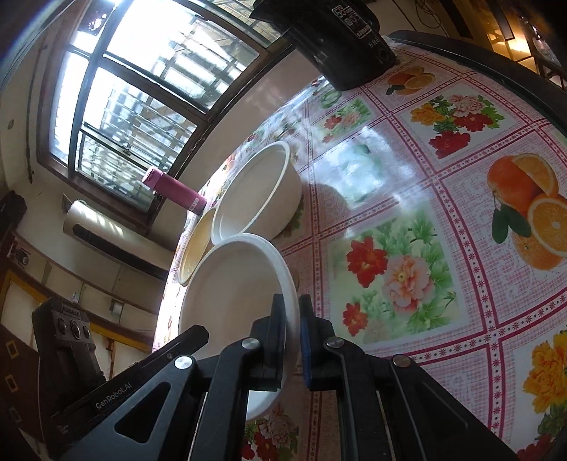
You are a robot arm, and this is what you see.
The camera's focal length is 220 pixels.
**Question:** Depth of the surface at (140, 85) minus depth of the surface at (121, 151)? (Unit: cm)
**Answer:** Approximately -39 cm

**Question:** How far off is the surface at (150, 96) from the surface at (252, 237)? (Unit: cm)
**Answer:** Approximately 162 cm

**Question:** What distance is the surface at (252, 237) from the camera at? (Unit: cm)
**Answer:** Approximately 14 cm

